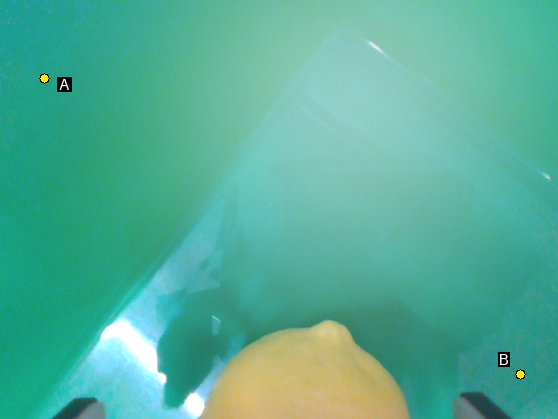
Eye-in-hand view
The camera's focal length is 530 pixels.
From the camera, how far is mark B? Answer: 6.2 inches.
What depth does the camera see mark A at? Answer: Approximately 6.3 inches.
